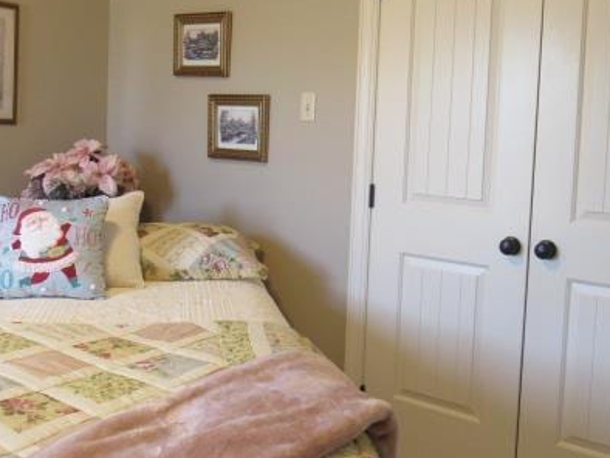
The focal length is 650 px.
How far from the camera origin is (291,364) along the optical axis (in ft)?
4.91

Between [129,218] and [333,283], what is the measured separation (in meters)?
0.83

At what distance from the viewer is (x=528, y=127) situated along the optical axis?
2.09m

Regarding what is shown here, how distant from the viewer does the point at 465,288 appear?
90.1 inches

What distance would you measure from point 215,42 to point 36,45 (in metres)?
0.83

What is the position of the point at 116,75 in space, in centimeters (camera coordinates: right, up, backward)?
(-92, 75, -308)

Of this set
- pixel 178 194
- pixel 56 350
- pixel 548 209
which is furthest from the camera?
pixel 178 194

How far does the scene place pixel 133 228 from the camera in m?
2.32

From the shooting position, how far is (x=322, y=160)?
8.26ft

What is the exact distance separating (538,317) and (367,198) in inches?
28.3

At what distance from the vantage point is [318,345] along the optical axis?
8.67 ft

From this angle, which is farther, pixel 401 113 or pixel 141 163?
pixel 141 163

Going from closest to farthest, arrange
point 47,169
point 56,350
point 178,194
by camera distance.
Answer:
point 56,350, point 47,169, point 178,194

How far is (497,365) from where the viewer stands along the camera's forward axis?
7.42ft

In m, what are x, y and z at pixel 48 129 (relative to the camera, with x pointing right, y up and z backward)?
(-1.18, 0.46, -2.93)

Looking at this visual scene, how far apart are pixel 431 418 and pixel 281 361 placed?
1119mm

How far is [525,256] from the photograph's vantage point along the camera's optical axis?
2.16m

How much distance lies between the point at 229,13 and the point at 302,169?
745mm

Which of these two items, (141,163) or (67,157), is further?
(141,163)

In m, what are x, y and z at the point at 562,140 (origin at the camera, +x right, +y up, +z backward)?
(0.82, 0.28, -2.04)

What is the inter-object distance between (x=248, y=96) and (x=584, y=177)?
1.33 metres

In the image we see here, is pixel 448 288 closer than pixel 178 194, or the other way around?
pixel 448 288

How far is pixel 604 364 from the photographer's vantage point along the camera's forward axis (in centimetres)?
207
